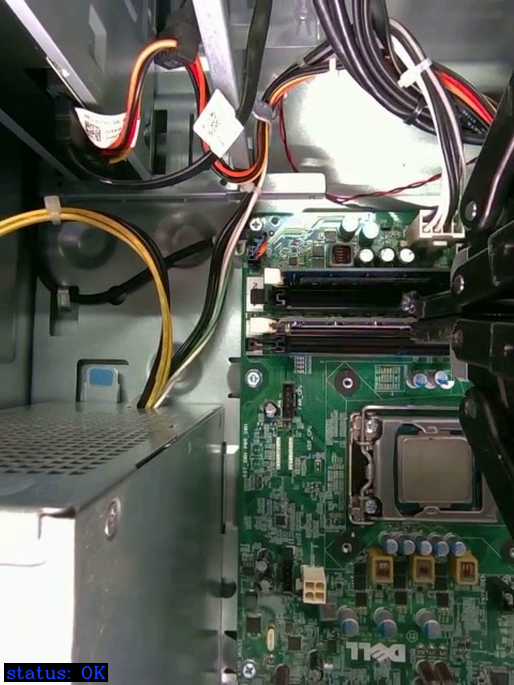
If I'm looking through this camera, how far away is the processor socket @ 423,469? About 18.7 cm.
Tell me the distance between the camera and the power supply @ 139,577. About 8.4 cm.
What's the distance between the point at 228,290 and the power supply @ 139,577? About 14.3 cm.
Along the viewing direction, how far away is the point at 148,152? About 20.5 cm.
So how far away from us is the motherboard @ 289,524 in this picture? About 19.5 cm.
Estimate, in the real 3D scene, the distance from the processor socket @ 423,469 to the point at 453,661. About 8.8 cm.
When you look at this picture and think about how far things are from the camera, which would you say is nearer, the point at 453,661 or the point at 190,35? The point at 190,35.
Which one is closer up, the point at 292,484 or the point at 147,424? The point at 147,424.
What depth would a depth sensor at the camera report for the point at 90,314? About 21.5 cm.
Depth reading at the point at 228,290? About 20.7 cm.
